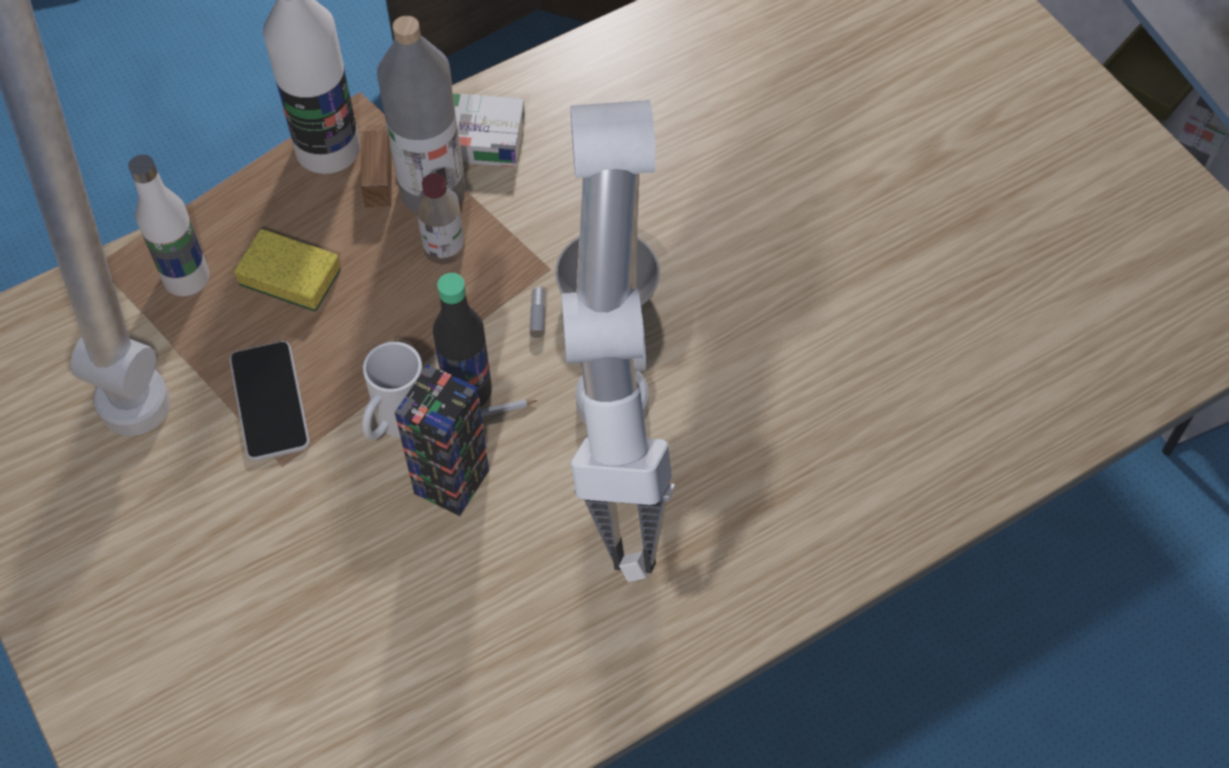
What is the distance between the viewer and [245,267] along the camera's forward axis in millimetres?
2101

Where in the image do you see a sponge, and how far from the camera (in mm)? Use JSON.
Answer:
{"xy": [287, 270], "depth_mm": 2098}

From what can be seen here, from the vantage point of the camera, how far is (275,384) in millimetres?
2041

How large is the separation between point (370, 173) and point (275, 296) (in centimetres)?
20.4

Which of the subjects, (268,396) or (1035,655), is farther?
(1035,655)

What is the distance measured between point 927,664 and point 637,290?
1307 mm

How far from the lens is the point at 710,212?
7.161 ft

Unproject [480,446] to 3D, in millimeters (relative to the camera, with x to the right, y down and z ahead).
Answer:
(-155, 73, 1918)

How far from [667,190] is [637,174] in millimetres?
678

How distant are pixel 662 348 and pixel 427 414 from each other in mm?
387

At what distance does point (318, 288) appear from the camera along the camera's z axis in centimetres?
208.6

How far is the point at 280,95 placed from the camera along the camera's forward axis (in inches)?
83.18

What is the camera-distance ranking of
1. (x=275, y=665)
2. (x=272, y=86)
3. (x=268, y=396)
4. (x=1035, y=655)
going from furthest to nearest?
(x=272, y=86) → (x=1035, y=655) → (x=268, y=396) → (x=275, y=665)

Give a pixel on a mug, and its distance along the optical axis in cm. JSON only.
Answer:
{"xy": [388, 373], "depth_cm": 200.3}

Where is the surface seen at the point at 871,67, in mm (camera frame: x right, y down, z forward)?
(357, -440, 2309)

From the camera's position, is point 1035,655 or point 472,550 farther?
point 1035,655

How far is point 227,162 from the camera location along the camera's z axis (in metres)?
3.196

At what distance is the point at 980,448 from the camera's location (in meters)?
2.000

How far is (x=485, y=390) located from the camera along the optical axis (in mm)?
2014
